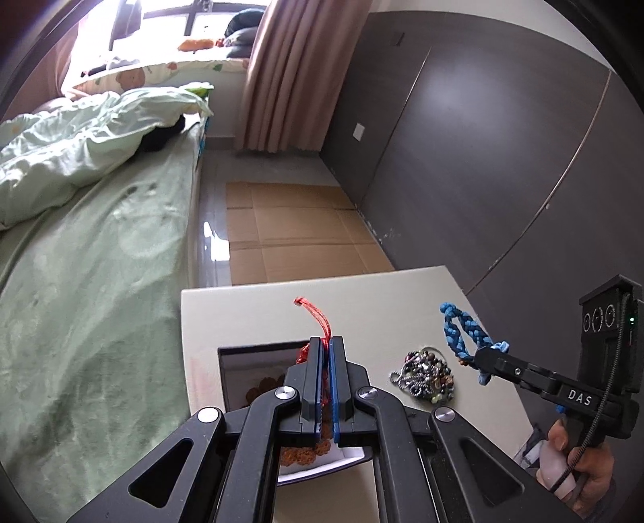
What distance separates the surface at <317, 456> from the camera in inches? 7.3
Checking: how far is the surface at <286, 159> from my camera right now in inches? 58.9
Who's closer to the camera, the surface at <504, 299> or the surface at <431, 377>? surface at <431, 377>
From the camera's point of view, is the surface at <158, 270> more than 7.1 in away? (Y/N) Y
